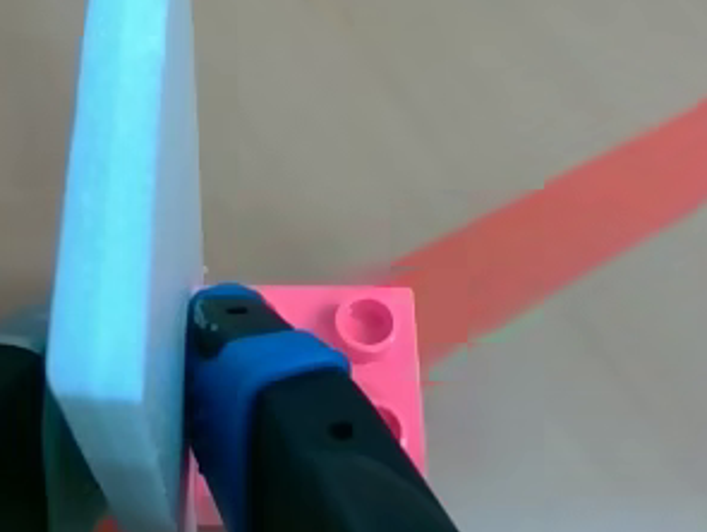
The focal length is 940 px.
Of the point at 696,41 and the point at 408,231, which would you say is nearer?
the point at 408,231

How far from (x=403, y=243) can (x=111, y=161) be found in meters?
0.115

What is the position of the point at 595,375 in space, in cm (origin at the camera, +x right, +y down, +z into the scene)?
(4.6, 2.1, 18.4)

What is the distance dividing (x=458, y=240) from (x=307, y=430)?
106 mm

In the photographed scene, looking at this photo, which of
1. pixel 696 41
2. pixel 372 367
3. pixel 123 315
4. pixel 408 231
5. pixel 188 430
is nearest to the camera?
pixel 123 315

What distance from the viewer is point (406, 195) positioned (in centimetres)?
19.3

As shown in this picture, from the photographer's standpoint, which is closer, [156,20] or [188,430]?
[156,20]

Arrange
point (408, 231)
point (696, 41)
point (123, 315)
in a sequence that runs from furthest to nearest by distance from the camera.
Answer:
1. point (696, 41)
2. point (408, 231)
3. point (123, 315)

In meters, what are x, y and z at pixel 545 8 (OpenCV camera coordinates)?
(0.045, -0.061, 0.230)

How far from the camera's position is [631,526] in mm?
171

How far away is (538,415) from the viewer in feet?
0.579

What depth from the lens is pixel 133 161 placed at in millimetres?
76

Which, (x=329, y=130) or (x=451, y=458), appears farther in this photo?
(x=329, y=130)

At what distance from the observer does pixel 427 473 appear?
165 mm

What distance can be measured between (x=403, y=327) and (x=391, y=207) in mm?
33

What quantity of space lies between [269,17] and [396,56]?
2.9 centimetres

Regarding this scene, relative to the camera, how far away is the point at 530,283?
19.0 centimetres

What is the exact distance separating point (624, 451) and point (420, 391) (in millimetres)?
40

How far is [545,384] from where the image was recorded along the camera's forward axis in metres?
0.180

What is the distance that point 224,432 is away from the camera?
10.2 cm

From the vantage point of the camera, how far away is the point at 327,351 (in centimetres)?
10.3

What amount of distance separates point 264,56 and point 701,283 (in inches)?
4.04

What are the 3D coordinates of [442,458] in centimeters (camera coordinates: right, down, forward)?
(1.5, 3.4, 16.7)
